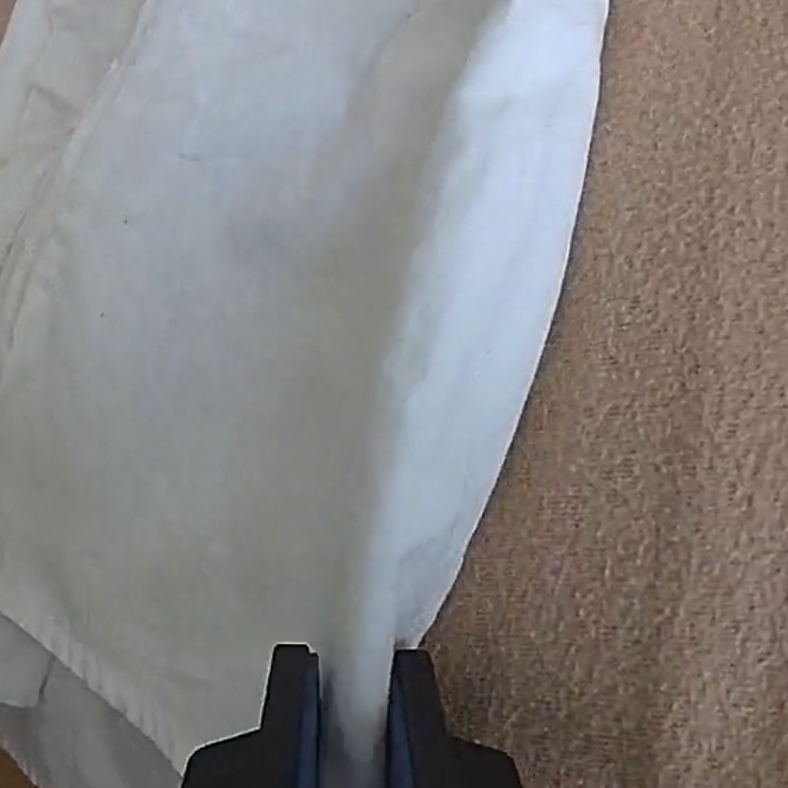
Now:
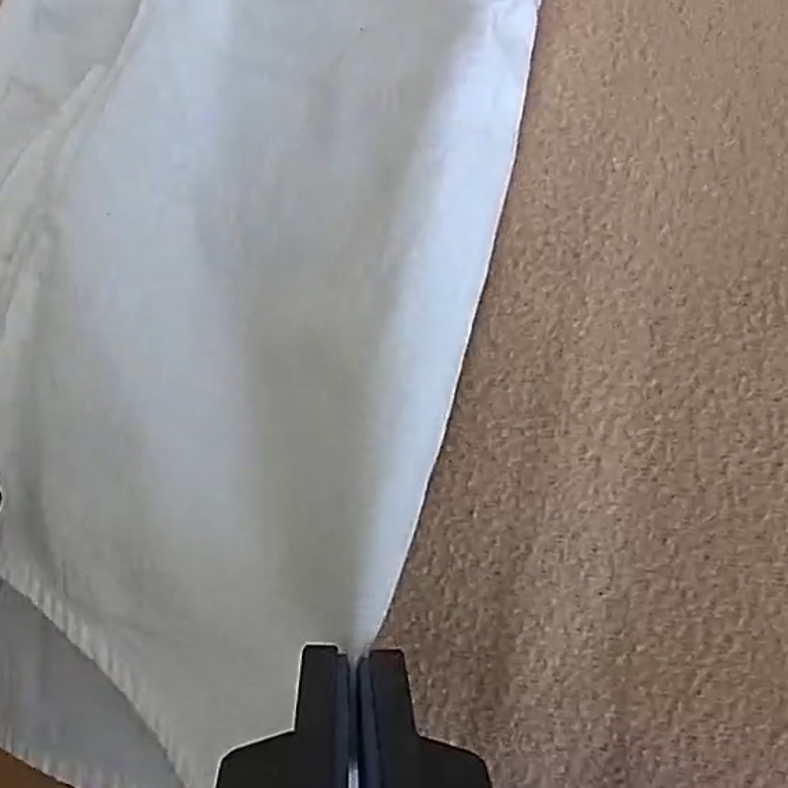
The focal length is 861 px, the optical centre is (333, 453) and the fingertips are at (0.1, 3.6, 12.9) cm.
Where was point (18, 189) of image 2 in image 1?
[42, 206]
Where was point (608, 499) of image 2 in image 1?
[764, 546]
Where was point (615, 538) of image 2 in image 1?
[775, 592]
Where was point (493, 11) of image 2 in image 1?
out of view
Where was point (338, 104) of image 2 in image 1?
[367, 81]
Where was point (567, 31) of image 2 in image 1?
out of view
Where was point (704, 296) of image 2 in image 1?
out of view
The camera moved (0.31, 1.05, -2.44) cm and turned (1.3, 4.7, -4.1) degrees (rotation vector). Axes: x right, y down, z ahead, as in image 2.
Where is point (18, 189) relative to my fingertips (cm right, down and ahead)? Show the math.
In image 1: (42, 206)
Lens distortion: too large to triangulate
Estimated depth: about 20.7 cm
Right of the camera: about -8.2 cm
Down from the camera: about -6.9 cm
From the fingertips = (right, down, depth) - fingertips = (-8.2, -6.9, 20.7) - (0.1, 3.6, 12.9) = (-8.3, -10.5, 7.8) cm
Between the fingers? no
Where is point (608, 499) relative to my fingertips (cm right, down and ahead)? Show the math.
In image 1: (764, 546)
Lens distortion: too large to triangulate
Estimated depth: about 12.3 cm
Right of the camera: about 4.1 cm
Down from the camera: about 0.7 cm
From the fingertips = (right, down, depth) - fingertips = (4.1, 0.7, 12.3) - (0.1, 3.6, 12.9) = (4.0, -2.9, -0.6) cm
Between the fingers? no
